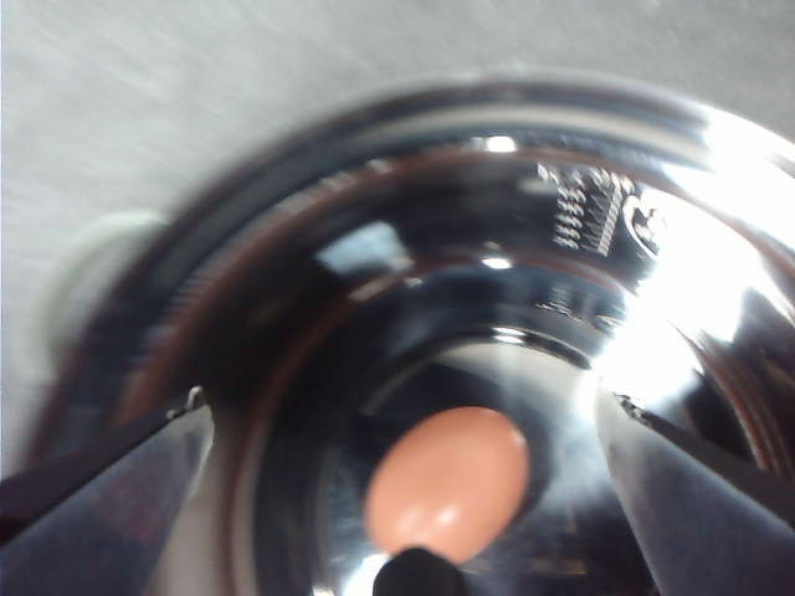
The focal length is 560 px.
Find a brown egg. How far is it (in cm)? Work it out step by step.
Location: (447, 482)
Opposite edges: (375, 472), (525, 493)
Size in the image = √((525 - 375)² + (493 - 472)²) = 151 px
Physical size ≈ 4.9 cm
Depth = focal length · physical size / size in the image = 560 · 4.9 / 151 = 18.2 cm
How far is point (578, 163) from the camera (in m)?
0.163
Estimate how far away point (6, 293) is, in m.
0.352
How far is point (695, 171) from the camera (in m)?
0.141
